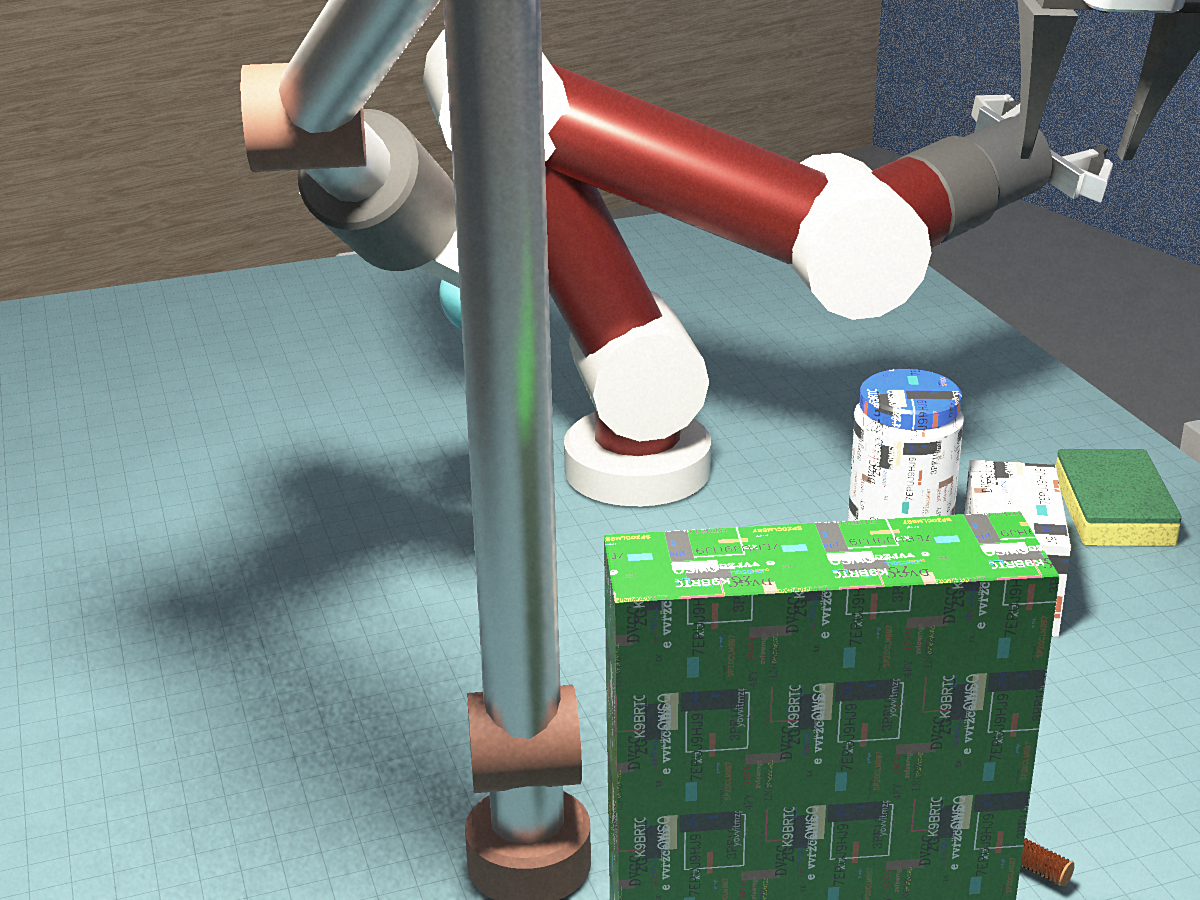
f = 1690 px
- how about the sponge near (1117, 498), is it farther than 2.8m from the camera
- No
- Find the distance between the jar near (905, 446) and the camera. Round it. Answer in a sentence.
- From where the picture was taken, the jar near (905, 446) is about 1.15m away.
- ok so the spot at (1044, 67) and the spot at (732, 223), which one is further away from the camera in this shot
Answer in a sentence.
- Between the spot at (1044, 67) and the spot at (732, 223), the more distant from the lens is the spot at (732, 223).
